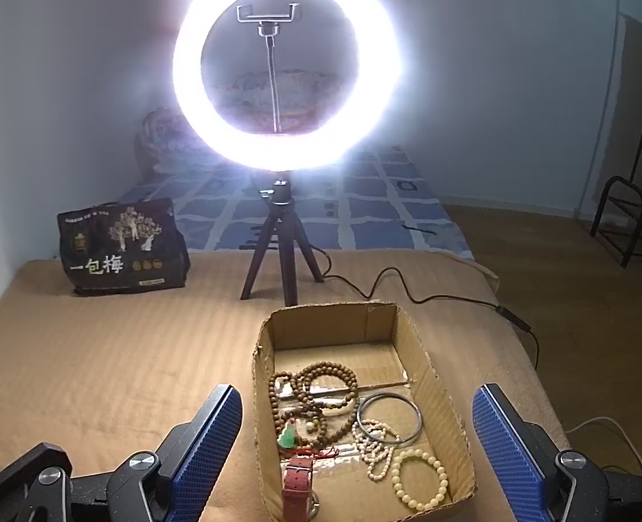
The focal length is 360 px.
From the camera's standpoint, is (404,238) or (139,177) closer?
(404,238)

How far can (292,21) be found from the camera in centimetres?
31.2

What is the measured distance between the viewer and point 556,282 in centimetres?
115.4

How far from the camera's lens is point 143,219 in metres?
0.523

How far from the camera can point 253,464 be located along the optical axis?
0.308 metres

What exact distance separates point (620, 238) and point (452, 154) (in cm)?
109.4

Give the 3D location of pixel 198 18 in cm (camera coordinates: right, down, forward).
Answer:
(-14.9, -28.2, 32.5)

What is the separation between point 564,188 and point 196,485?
2153mm

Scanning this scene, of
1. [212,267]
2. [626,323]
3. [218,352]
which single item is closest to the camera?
[218,352]

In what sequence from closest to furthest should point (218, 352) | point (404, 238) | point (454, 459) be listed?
point (454, 459)
point (218, 352)
point (404, 238)

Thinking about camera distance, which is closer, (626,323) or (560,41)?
(626,323)

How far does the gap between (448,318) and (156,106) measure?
117.0 cm

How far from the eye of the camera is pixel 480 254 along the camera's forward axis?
1.335m

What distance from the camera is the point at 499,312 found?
1.676 feet

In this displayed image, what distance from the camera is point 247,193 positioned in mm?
977

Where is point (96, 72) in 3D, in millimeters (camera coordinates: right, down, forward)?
(-695, -584, 816)

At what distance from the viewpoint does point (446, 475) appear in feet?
0.899

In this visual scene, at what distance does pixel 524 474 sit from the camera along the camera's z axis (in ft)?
0.221

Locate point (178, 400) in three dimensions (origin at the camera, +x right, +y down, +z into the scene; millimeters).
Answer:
(-173, 160, 376)

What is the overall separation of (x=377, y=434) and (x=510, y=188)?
5.805ft

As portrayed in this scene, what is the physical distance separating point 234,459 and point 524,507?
0.315m

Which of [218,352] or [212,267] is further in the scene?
[212,267]

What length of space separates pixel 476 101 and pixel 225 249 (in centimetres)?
143.7
